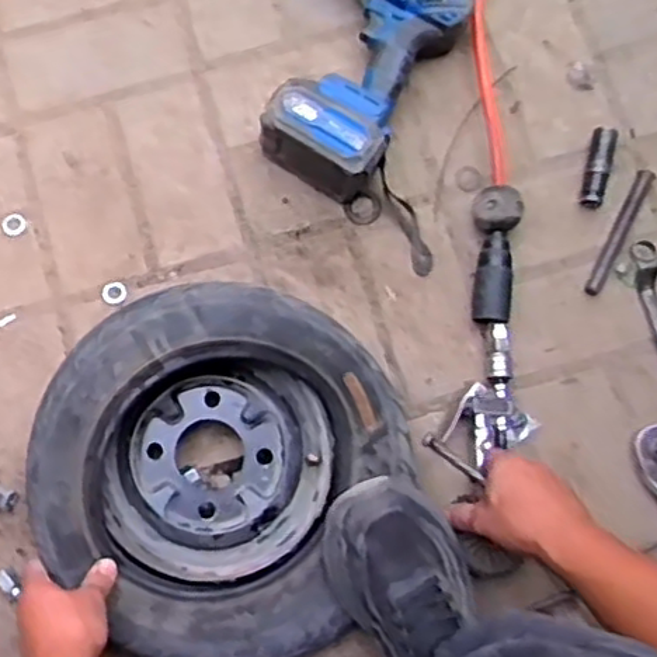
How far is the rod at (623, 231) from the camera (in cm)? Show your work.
Edge pixels: (648, 170), (590, 295)
Real span: about 13.3 cm
Span in pixels = sqrt((648 - 590)^2 + (295 - 170)^2) = 138 px
Focal length: about 830 px
Depth = focal length * real span / span in pixels = 830 * 13.3 / 138 = 80.0 cm
